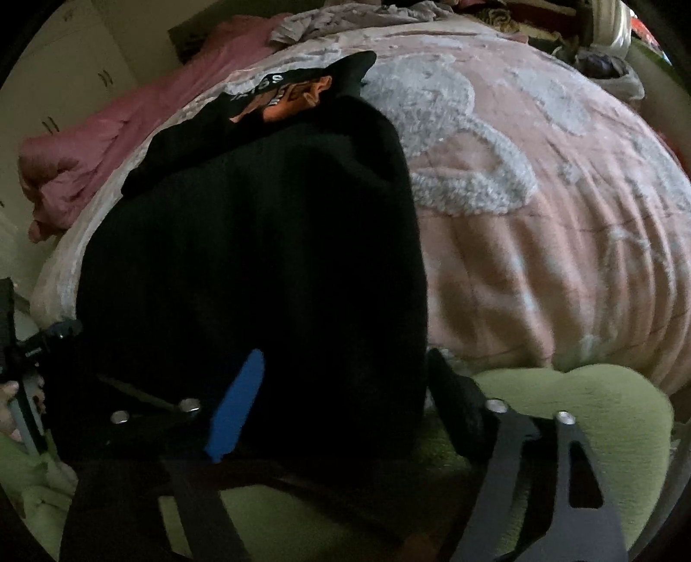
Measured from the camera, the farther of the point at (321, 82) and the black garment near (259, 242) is the point at (321, 82).
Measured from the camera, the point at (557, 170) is 12.0 cm away.
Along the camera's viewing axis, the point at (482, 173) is 13.1 cm out.
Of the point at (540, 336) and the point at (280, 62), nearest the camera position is the point at (540, 336).
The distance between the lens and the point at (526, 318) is 10.3 cm.
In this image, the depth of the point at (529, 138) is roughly 13.7 cm.
